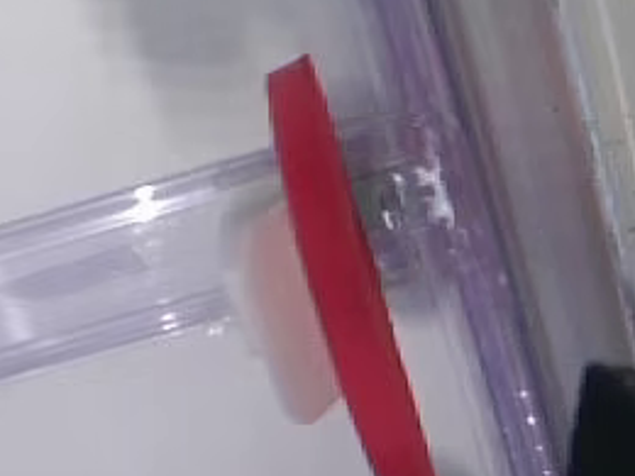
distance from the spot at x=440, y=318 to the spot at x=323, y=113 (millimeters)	96
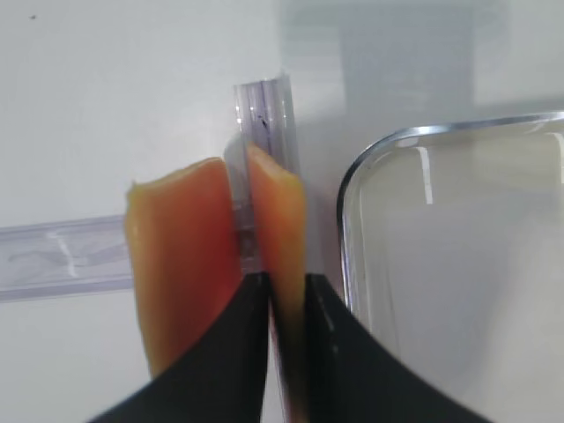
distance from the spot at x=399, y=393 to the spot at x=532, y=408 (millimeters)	187
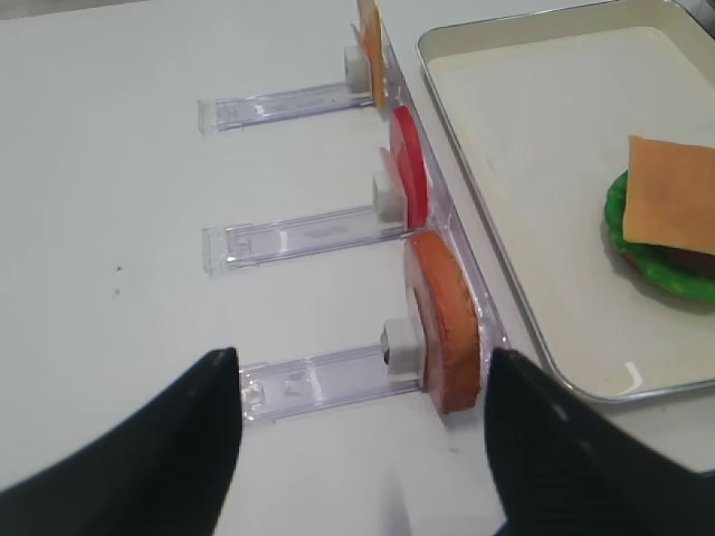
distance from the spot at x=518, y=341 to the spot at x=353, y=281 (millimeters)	114
